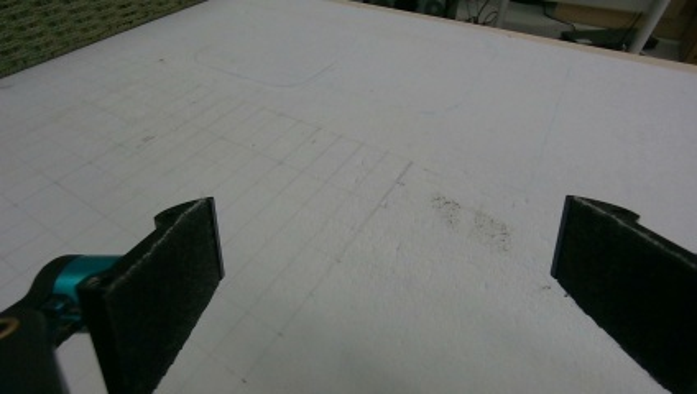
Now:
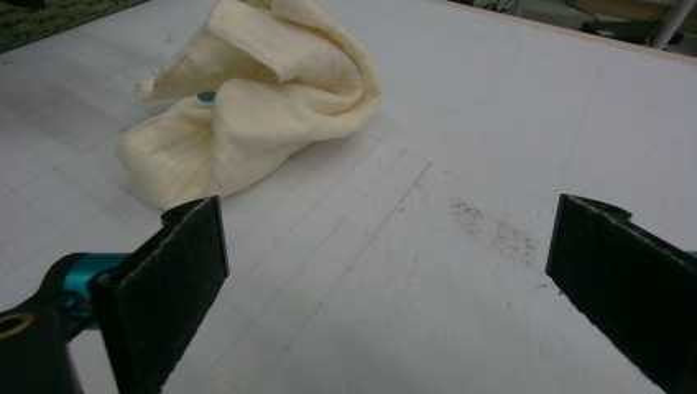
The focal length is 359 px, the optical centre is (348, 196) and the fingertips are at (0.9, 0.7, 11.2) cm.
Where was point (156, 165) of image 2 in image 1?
[152, 174]
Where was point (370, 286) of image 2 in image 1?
[357, 275]
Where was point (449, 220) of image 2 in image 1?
[430, 213]
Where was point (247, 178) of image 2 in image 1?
[239, 182]
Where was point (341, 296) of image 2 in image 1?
[329, 285]
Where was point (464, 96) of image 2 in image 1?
[442, 100]
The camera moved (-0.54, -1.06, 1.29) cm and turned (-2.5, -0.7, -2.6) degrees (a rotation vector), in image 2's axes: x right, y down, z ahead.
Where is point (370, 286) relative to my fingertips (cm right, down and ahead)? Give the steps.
Same point in image 1: (357, 275)
Lens distortion: small
Corrected for the turn = (357, 275) rotated by (2.5, 0.7, 2.6) degrees = (358, 259)
Shift in y = 259 - 286 = -27 px
Pixels from centre = 259 - 196 = 63 px
Depth = (focal length * move down - pixels from centre * move ahead) / shift = (359 * (-1.06) - 63 * 1.29) / (-27) = (-380.54 - 81.27) / (-27) = -461.81 / (-27) = 17.1 cm
Right of the camera = (x - centre x) * depth / focal length = (370 - 348) * 17.1 / 359 = 1.0 cm
Down from the camera = (y - centre y) * depth / focal length = (286 - 196) * 17.1 / 359 = 4.3 cm
Offset = (right, down, depth) - fingertips = (1.0, 4.3, 17.1) - (0.9, 0.7, 11.2) = (0.1, 3.6, 5.9) cm
Is that point where the fingertips would close? no
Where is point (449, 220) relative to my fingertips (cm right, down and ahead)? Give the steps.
Same point in image 1: (430, 213)
Lens distortion: small
Corrected for the turn = (430, 213) rotated by (2.5, 0.7, 2.6) degrees = (434, 201)
Shift in y = 201 - 220 = -19 px
Pixels from centre = 201 - 196 = 5 px
Depth = (focal length * move down - pixels from centre * move ahead) / shift = (359 * (-1.06) - 5 * 1.29) / (-19) = (-380.54 - 6.45) / (-19) = -386.99 / (-19) = 20.4 cm
Right of the camera = (x - centre x) * depth / focal length = (449 - 348) * 20.4 / 359 = 5.7 cm
Down from the camera = (y - centre y) * depth / focal length = (220 - 196) * 20.4 / 359 = 1.4 cm
Offset = (right, down, depth) - fingertips = (5.7, 1.4, 20.4) - (0.9, 0.7, 11.2) = (4.8, 0.7, 9.2) cm
Is that point where the fingertips would close? no
